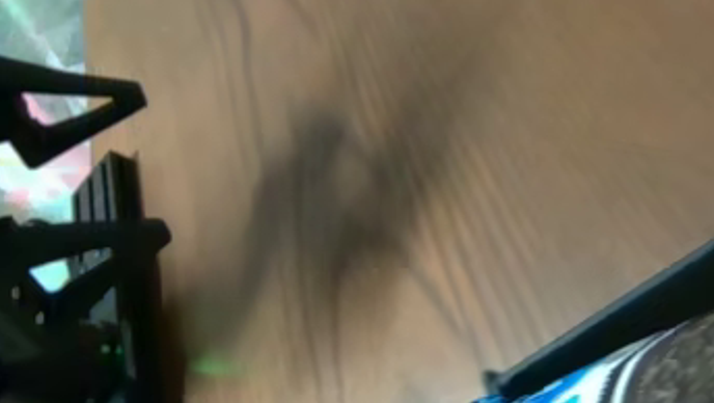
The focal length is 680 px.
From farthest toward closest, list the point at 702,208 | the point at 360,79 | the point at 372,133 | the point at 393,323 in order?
1. the point at 360,79
2. the point at 372,133
3. the point at 393,323
4. the point at 702,208

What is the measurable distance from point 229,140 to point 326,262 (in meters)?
0.158

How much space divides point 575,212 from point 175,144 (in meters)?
0.361

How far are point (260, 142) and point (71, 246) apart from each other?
190 mm

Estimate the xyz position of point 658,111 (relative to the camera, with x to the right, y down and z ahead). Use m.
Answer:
(0.120, -0.036, 0.262)

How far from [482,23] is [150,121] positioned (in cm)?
34.0

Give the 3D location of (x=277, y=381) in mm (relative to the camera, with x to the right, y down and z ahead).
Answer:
(-42, 97, 361)

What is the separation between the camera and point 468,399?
10.81 inches

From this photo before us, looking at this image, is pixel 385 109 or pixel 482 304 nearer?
pixel 482 304

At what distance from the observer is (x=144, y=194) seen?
0.550m

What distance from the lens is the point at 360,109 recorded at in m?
0.395

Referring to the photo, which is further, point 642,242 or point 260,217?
point 260,217

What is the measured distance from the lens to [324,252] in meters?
0.372

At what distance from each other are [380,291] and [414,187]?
0.181 ft

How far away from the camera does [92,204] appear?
0.563 metres

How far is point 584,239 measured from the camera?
0.264 m

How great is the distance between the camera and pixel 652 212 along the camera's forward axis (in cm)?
24.8

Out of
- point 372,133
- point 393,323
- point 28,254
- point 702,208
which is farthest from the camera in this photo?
point 372,133

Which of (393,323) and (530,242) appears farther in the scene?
(393,323)

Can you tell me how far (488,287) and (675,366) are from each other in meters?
0.148

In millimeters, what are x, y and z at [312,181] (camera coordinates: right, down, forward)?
(-26, -11, 402)

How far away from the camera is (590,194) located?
269 mm

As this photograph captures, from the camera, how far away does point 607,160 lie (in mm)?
269
